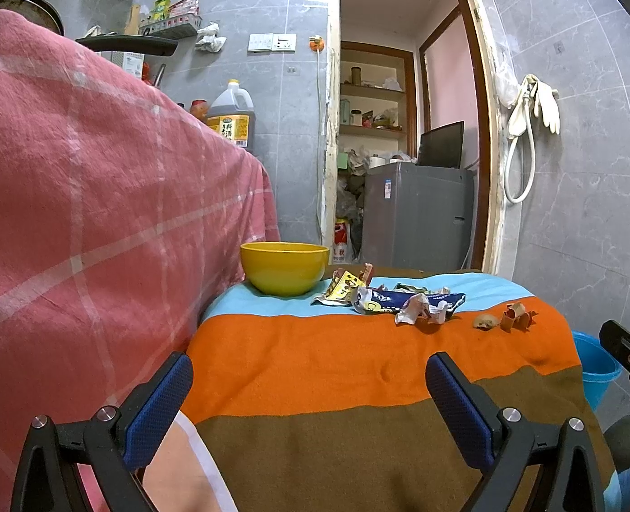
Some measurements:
whether pixel [471, 165] is farther from the viewer than pixel [390, 323]
A: No
B: Yes
B: Yes
Give me the range from the camera to pixel [390, 48].
A: 185.3cm
B: 358.2cm
A: 185.3cm
camera to pixel [105, 203] distance pls
A: 5.9cm
B: 2.7cm
C: 13.0cm
D: 1.2cm
C: 13.0cm
